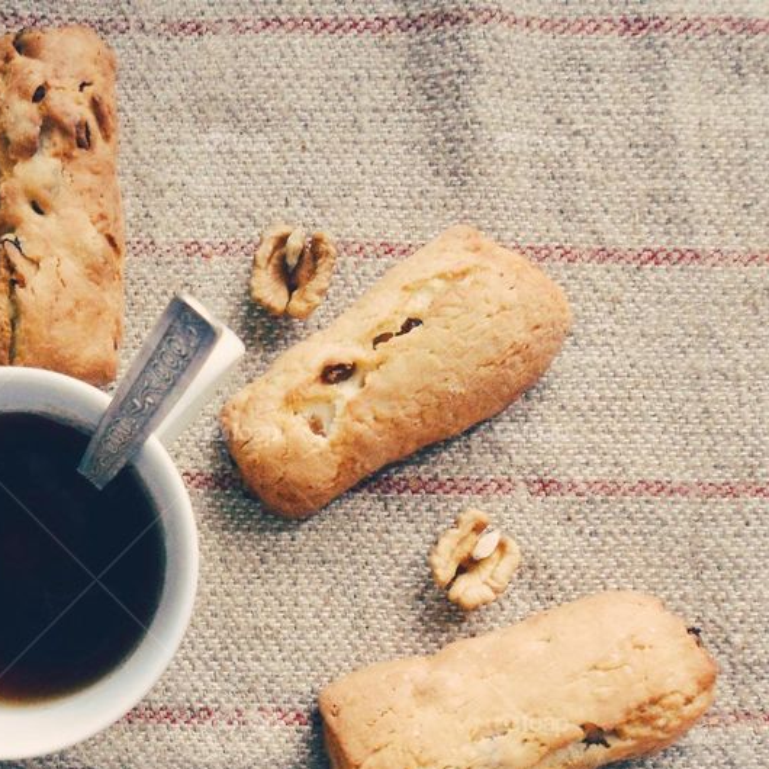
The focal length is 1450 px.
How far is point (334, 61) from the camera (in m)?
0.38
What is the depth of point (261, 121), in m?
0.38
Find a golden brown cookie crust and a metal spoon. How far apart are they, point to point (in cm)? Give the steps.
Golden brown cookie crust: pixel (511, 713), depth ≈ 36.0 cm
Metal spoon: pixel (151, 388), depth ≈ 29.2 cm
Difference in the image plane ≈ 11.4 cm
Depth difference = 36.0 - 29.2 = 6.8 cm
Total distance = sqrt(difference in the image plane^2 + depth difference^2) = sqrt(11.4^2 + 6.8^2) = 13.3 cm
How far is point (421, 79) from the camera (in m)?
0.39
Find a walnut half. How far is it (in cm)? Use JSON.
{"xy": [473, 560], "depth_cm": 37.5}
